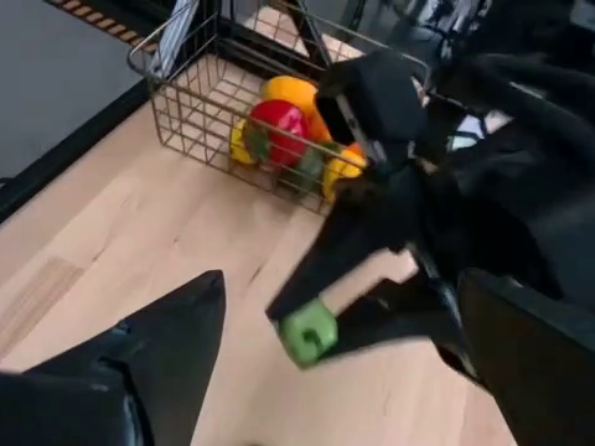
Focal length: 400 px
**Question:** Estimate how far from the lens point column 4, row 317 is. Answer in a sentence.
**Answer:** The z-distance from the camera to point column 4, row 317 is 33.7 cm.

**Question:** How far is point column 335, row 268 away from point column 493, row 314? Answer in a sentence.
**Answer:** The segment joining point column 335, row 268 and point column 493, row 314 has a length of 9.8 cm.

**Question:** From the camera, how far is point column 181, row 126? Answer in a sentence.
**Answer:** Point column 181, row 126 appears at a camera distance of 50.9 cm.

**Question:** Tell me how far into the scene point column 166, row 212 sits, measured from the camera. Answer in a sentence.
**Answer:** In this image, the depth of point column 166, row 212 is roughly 43.4 cm.

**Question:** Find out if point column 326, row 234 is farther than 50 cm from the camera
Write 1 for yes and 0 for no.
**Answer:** 0

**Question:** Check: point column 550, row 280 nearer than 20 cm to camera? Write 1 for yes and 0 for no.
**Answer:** 1

